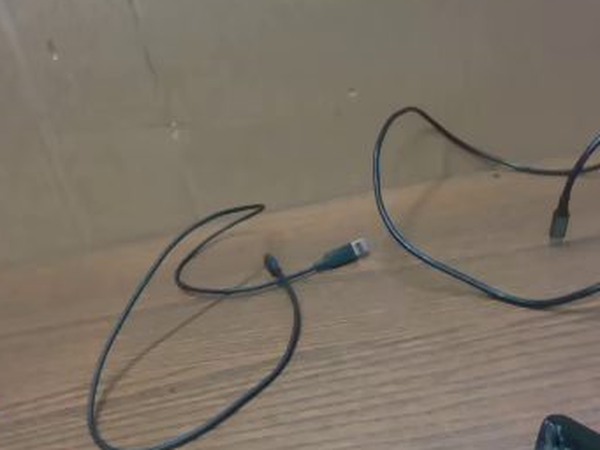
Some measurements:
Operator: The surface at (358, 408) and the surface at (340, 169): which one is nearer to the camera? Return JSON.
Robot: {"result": "surface at (358, 408)"}
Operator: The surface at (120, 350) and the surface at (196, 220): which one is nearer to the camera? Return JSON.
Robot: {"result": "surface at (120, 350)"}
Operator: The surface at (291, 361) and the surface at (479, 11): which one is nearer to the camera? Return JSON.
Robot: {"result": "surface at (291, 361)"}
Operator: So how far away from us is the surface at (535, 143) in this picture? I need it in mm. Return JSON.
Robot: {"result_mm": 605}
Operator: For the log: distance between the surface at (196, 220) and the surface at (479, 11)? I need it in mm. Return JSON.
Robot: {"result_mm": 363}
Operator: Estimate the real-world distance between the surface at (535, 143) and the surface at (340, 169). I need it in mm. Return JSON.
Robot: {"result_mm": 200}
